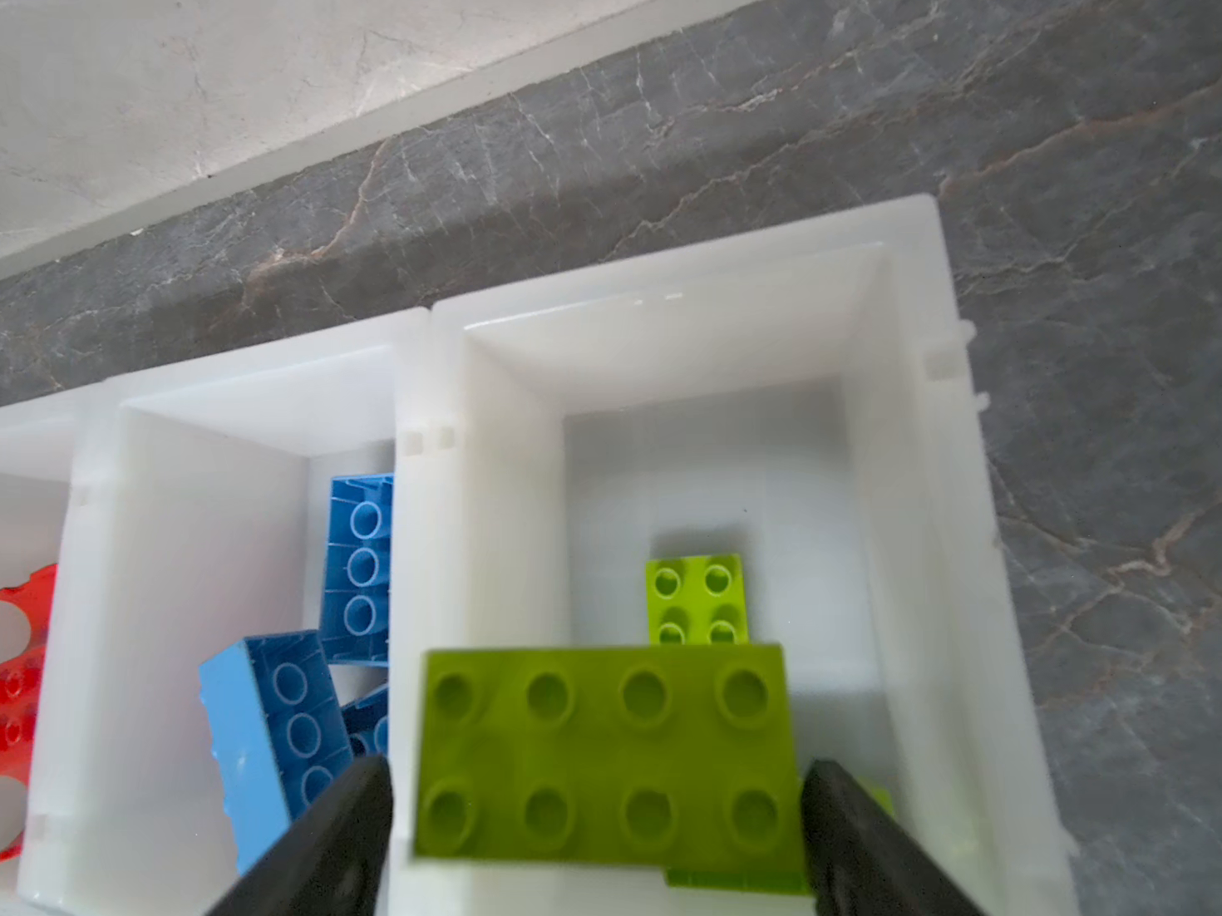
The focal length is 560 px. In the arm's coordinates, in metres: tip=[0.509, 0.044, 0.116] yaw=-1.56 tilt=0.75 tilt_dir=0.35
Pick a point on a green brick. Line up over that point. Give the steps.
Green brick: pixel (604, 760)
Spot straight below the gripper: (593, 782)
Gap right in the picture: about 0.004 m
Gap up in the picture: about 0.006 m
Picture right, in the arm's axes = (cos(yaw), sin(yaw)) = (cos(-1.56), sin(-1.56)) = (0.011, -1.000)
Picture up, in the arm's axes = (-sin(yaw), cos(yaw)) = (1.000, 0.011)
Move = gap right * picture right + gap up * picture up = 0.004 * (0.011, -1.000) + 0.006 * (1.000, 0.011) = (0.006, -0.004) m
Goal = tip + move = (0.509, 0.044) + (0.006, -0.004) = (0.515, 0.040) m
Length of the move = sqrt(0.006^2 + (-0.004)^2) = 0.007 m
Lined up already (within 0.02 m)? 0.007 < 0.02, so yes
